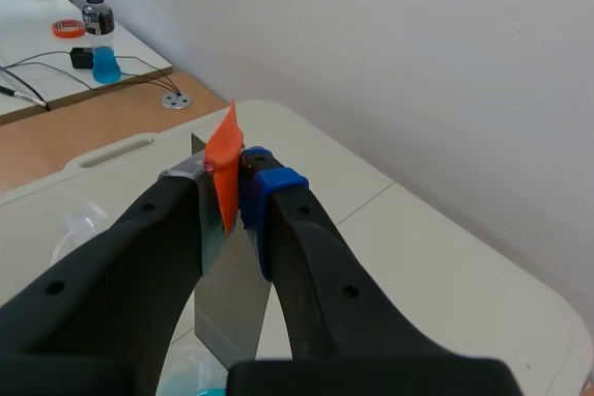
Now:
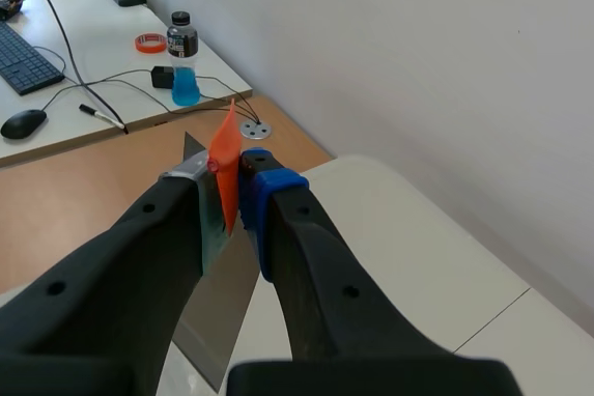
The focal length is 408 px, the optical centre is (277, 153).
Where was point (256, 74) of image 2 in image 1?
[174, 51]
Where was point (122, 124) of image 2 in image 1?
[44, 102]
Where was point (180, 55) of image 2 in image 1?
[97, 32]
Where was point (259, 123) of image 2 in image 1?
[180, 95]
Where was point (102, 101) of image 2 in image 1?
[21, 81]
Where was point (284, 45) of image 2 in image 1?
[197, 20]
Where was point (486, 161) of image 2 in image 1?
[367, 98]
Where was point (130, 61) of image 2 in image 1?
[47, 45]
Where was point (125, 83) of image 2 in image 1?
[44, 65]
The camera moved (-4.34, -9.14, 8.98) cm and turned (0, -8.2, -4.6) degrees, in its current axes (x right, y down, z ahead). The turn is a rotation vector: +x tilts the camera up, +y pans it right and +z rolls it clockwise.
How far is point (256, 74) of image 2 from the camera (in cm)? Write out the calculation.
In image 1: (174, 51)
Lens distortion: small
Corrected for the turn = (174, 51) rotated by (0, 8.2, 4.6) degrees = (243, 48)
Shift in y = 48 - 74 = -26 px
Pixels from centre = 48 - 153 = -105 px
Depth = (focal length × move down - pixels from centre × move ahead) / shift = (408 × (-9.14) - (-105) × 8.98) / (-26) = (-3729.12 - (-942.9)) / (-26) = -2786.22 / (-26) = 107.2 cm
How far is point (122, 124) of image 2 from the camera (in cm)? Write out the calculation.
In image 1: (44, 102)
Lens distortion: small
Corrected for the turn = (44, 102) rotated by (0, 8.2, 4.6) degrees = (120, 90)
Shift in y = 90 - 124 = -34 px
Pixels from centre = 90 - 153 = -63 px
Depth = (focal length × move down - pixels from centre × move ahead) / shift = (408 × (-9.14) - (-63) × 8.98) / (-34) = (-3729.12 - (-565.74)) / (-34) = -3163.38 / (-34) = 93.0 cm
